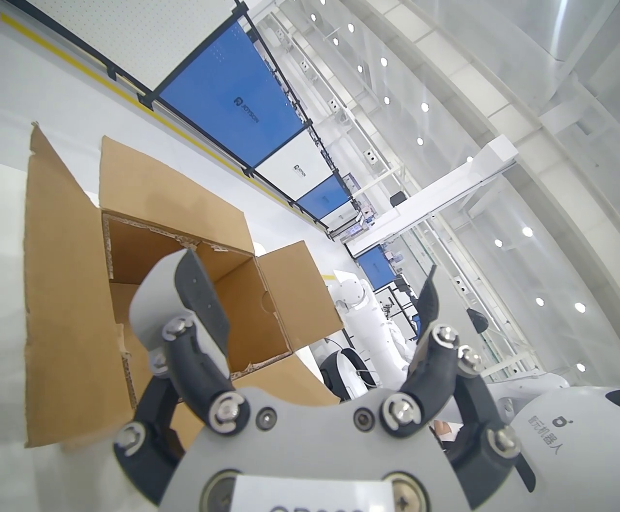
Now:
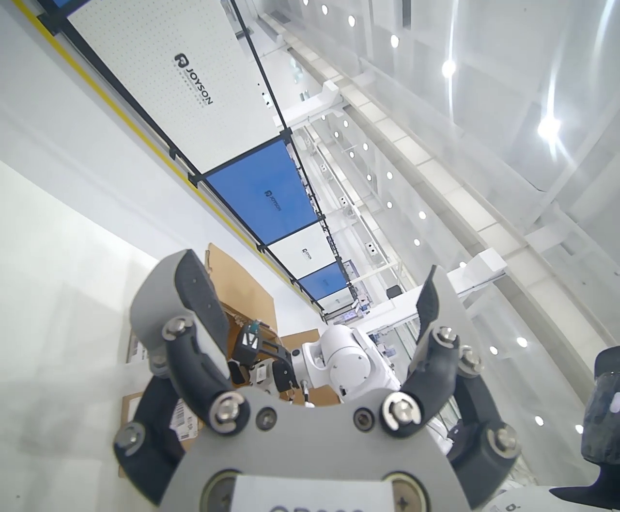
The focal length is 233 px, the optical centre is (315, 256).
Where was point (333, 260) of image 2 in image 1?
[330, 173]
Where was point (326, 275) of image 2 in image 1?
[324, 191]
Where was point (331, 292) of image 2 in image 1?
[333, 208]
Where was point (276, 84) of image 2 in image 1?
out of view
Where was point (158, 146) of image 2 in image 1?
[92, 67]
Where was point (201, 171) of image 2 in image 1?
[152, 88]
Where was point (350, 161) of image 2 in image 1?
[335, 50]
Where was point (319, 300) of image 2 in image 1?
[322, 219]
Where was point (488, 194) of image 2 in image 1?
[499, 70]
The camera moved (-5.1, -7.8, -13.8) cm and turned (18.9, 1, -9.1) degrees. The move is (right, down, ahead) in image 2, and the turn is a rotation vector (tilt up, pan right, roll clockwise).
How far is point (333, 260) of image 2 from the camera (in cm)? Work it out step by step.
Same point in image 1: (330, 173)
Lens distortion: small
With the camera's turn undone = (330, 173) rotated by (-18.9, -1, 9.1) degrees = (331, 256)
Disparity in y = 256 − 260 = -4 px, too small to triangulate
Estimated depth ≈ 447.4 cm
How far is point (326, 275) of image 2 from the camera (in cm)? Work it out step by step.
Same point in image 1: (324, 191)
Lens distortion: small
With the camera's turn undone = (324, 191) rotated by (-18.9, -1, 9.1) degrees = (323, 271)
Disparity in y = 271 − 275 = -4 px, too small to triangulate
Estimated depth ≈ 480.8 cm
